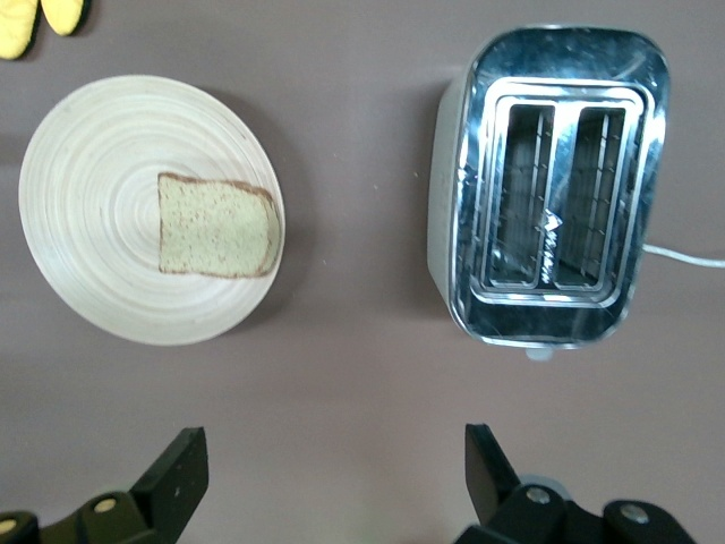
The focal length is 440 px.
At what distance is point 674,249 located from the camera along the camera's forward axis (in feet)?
1.71

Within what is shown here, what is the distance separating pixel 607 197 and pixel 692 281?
11.24 inches

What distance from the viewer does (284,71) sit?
1.602ft

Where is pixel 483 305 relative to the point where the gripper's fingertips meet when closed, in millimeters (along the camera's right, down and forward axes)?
(106, -34, 191)

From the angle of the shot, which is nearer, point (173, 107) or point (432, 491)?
point (173, 107)

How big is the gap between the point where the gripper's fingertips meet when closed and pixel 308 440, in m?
0.46

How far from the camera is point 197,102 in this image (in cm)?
46.1

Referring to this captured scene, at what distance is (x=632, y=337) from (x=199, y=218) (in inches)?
21.36

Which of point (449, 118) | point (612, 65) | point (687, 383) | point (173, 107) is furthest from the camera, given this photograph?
point (687, 383)

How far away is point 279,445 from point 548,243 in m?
0.44

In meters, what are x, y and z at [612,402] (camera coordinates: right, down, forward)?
(0.321, 0.168, 0.565)

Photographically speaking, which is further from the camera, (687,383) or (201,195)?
(687,383)

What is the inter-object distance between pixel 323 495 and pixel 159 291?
354 mm

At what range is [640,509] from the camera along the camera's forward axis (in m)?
0.10

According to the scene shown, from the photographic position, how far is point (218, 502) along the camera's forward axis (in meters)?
0.61

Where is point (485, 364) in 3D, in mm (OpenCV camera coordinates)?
(153, 115, 558)

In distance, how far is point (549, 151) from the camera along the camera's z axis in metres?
0.33

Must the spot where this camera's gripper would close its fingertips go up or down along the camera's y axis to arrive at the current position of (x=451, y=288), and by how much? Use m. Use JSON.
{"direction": "up", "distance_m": 0.048}

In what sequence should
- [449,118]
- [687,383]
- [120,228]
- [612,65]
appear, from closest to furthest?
[612,65]
[449,118]
[120,228]
[687,383]

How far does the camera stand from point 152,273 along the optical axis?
1.741 feet

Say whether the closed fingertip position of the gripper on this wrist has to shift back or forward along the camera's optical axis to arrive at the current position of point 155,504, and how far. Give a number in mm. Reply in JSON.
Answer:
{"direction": "back", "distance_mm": 50}

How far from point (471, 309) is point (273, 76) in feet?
1.12

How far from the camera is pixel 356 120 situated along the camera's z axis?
0.50 meters

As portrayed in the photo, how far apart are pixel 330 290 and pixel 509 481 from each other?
0.44 metres

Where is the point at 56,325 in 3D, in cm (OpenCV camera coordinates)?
(-40.2, 6.8, 56.5)

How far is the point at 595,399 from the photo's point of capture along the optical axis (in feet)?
1.85

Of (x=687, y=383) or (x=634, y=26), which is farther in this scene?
(x=687, y=383)
